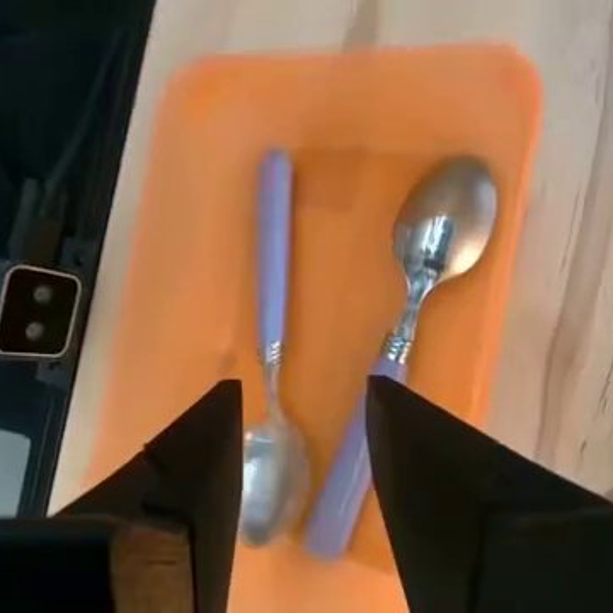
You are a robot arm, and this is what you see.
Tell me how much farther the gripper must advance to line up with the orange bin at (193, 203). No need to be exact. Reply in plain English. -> About 7in, forward only.
